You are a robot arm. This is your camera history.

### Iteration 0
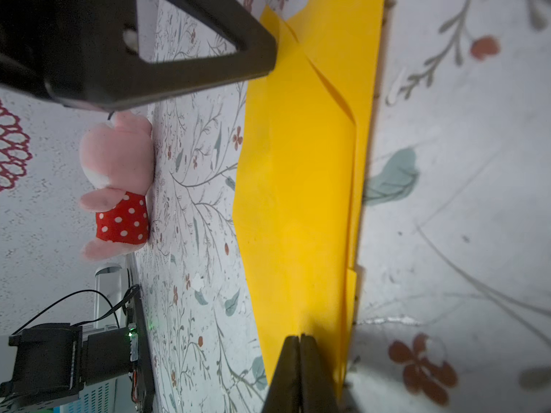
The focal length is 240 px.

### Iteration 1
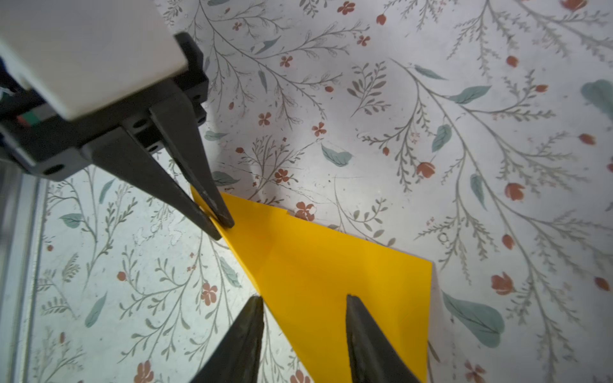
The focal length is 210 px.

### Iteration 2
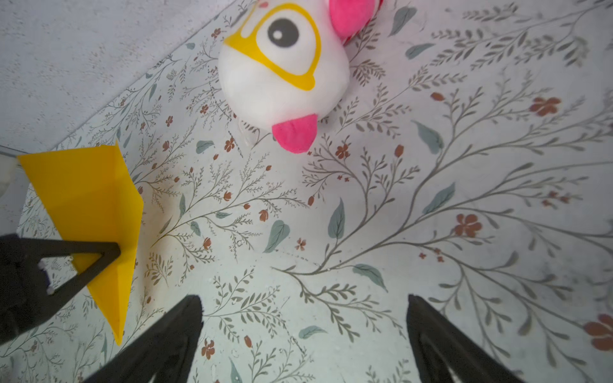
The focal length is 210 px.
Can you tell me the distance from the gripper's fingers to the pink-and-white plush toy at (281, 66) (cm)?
around 14.1 centimetres
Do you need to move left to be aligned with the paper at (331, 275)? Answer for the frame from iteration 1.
no
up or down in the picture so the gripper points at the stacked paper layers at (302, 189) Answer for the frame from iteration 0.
up
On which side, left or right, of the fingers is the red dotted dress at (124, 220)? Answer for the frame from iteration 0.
left
